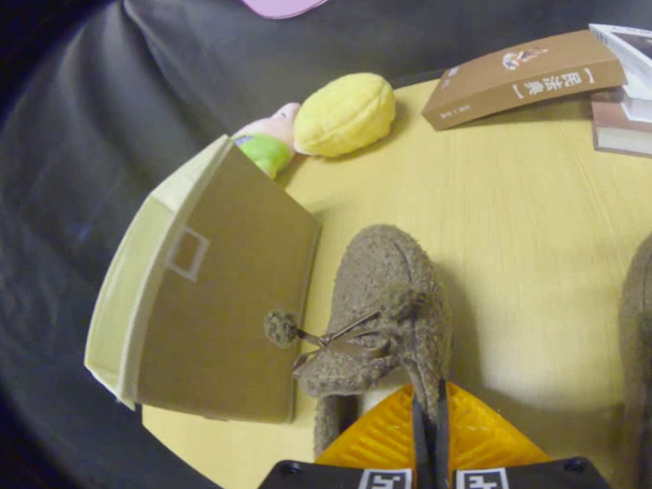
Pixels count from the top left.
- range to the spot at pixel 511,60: 28.3cm.
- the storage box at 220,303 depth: 23.7cm.
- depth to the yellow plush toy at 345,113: 37.6cm.
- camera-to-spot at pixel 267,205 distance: 31.0cm.
